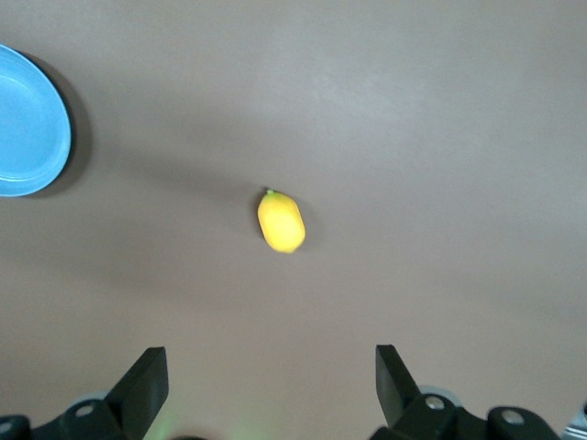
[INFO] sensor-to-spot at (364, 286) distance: 57.2cm.
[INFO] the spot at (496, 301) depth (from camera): 58.7cm.
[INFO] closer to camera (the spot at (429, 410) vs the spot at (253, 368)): The spot at (429, 410).
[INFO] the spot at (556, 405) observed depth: 66.1cm.
